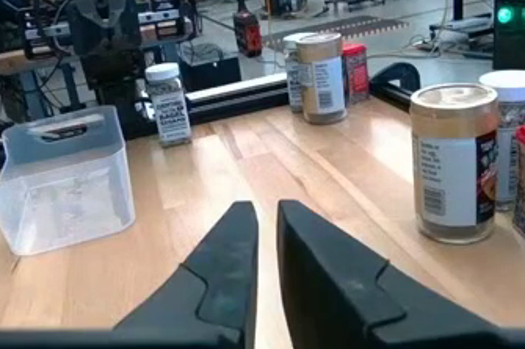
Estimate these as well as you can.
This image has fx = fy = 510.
**distance from fingertips to the white lid at (519,83), in millimetres?**
361 millimetres.

